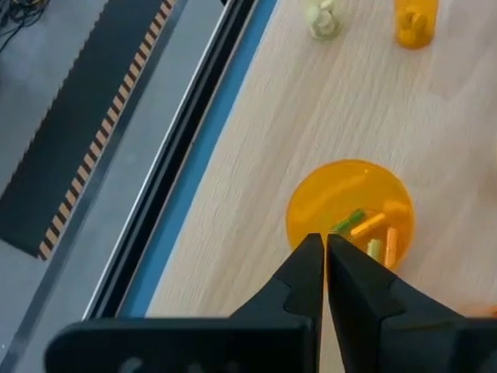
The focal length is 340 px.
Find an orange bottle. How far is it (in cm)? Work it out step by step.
Location: (420, 30)
Endpoints: (396, 24), (435, 24)
Span in the image = 435 - 396 = 39 px
Real span ≈ 2.2 cm
Depth = focal length · real span / span in the image = 340 · 2.2 / 39 = 19.2 cm
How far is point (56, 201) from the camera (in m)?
1.60
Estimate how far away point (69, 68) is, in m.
1.87
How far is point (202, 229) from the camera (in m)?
0.20
